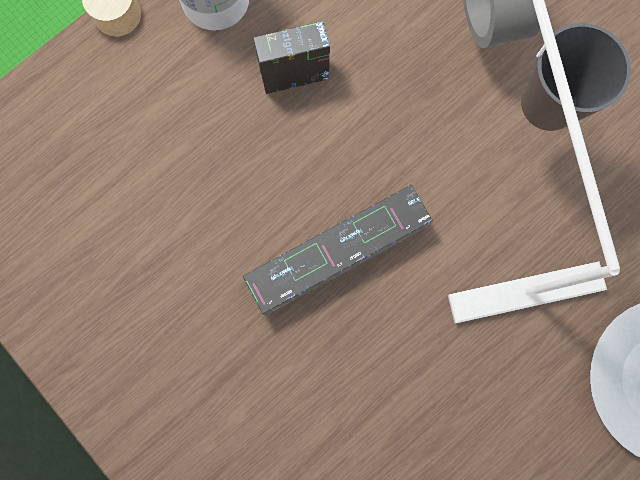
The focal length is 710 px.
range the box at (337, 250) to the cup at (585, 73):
0.279 m
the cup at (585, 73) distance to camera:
0.621 m
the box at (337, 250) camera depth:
0.702 m
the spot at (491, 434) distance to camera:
0.715 m
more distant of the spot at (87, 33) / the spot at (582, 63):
the spot at (87, 33)
